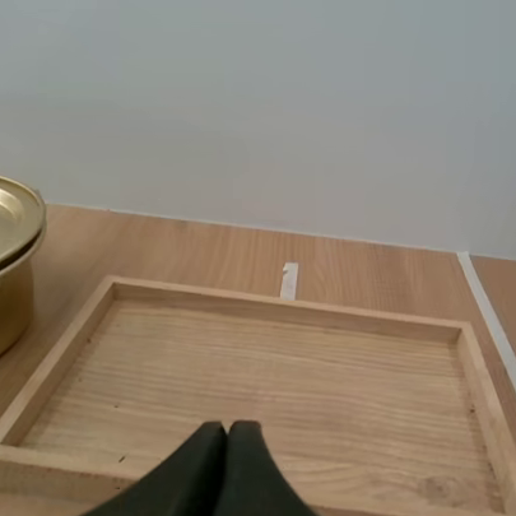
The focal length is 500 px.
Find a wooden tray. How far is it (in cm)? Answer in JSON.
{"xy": [377, 408], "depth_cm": 29.3}
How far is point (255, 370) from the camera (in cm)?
30.8
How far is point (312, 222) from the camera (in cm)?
47.8
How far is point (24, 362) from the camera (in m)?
0.306
